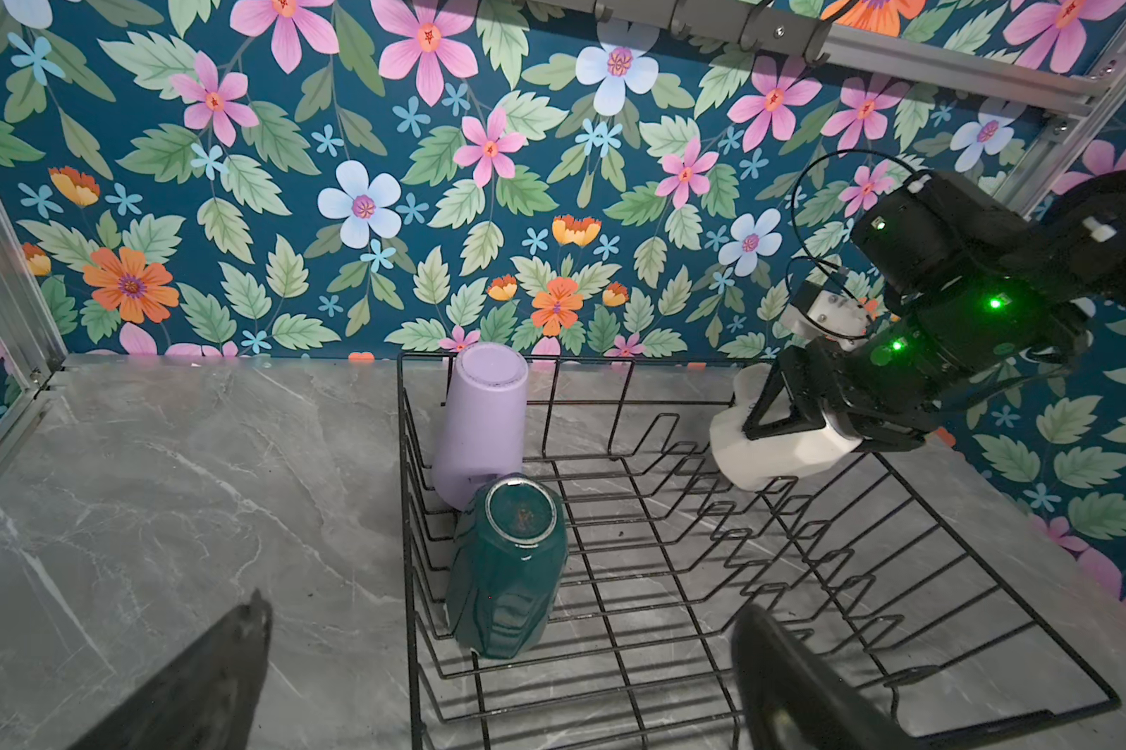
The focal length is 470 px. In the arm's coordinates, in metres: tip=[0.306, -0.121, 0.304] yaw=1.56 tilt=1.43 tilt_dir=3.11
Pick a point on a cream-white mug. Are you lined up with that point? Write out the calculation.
Cream-white mug: pixel (772, 447)
Spot straight below the gripper: below the picture
Offset right in the picture ≈ 0.286 m
Offset up in the picture ≈ 0.261 m
Picture right, in the arm's axes = (cos(yaw), sin(yaw)) = (cos(1.56), sin(1.56)) = (0.011, 1.000)
Picture up, in the arm's axes = (-sin(yaw), cos(yaw)) = (-1.000, 0.011)
Move = offset right × picture right + offset up × picture up = 0.286 × (0.011, 1.000) + 0.261 × (-1.000, 0.011) = (-0.258, 0.289) m
New position = tip + move = (0.306, -0.121) + (-0.258, 0.289) = (0.048, 0.168) m
Distance to move = √((-0.258)² + 0.289²) = 0.387 m
Lined up (within 0.02 m)? 0.387 ≥ 0.02, so no
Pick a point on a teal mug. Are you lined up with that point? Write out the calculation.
Teal mug: pixel (508, 563)
Spot straight below the gripper: below the picture
Offset right in the picture ≈ 0.036 m
Offset up in the picture ≈ 0.122 m
Picture right, in the arm's axes = (cos(yaw), sin(yaw)) = (cos(1.56), sin(1.56)) = (0.011, 1.000)
Picture up, in the arm's axes = (-sin(yaw), cos(yaw)) = (-1.000, 0.011)
Move = offset right × picture right + offset up × picture up = 0.036 × (0.011, 1.000) + 0.122 × (-1.000, 0.011) = (-0.122, 0.037) m
New position = tip + move = (0.306, -0.121) + (-0.122, 0.037) = (0.184, -0.084) m
Distance to move = √((-0.122)² + 0.037²) = 0.127 m
Lined up (within 0.02 m)? 0.127 ≥ 0.02, so no
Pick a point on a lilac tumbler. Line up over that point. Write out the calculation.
Lilac tumbler: pixel (479, 426)
Spot straight below the gripper: below the picture
Offset right in the picture ≈ 0.015 m
Offset up in the picture ≈ 0.235 m
Picture right, in the arm's axes = (cos(yaw), sin(yaw)) = (cos(1.56), sin(1.56)) = (0.011, 1.000)
Picture up, in the arm's axes = (-sin(yaw), cos(yaw)) = (-1.000, 0.011)
Move = offset right × picture right + offset up × picture up = 0.015 × (0.011, 1.000) + 0.235 × (-1.000, 0.011) = (-0.235, 0.018) m
New position = tip + move = (0.306, -0.121) + (-0.235, 0.018) = (0.071, -0.103) m
Distance to move = √((-0.235)² + 0.018²) = 0.236 m
Lined up already (within 0.02 m)? 0.236 ≥ 0.02, so no
